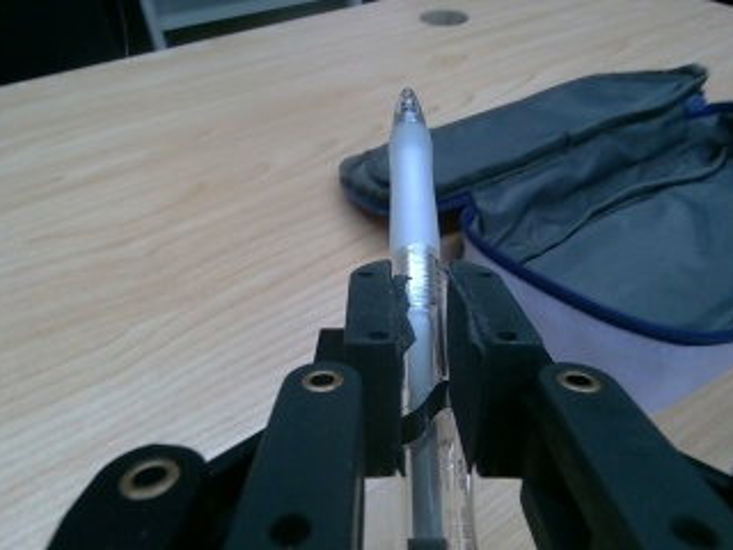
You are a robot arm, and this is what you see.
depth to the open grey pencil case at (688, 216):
25.0 centimetres
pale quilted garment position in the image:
no pale quilted garment in view
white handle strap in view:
false
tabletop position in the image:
(115, 207)
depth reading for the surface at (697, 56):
41.2 centimetres
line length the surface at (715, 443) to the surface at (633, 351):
5.3 centimetres
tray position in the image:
not in the image
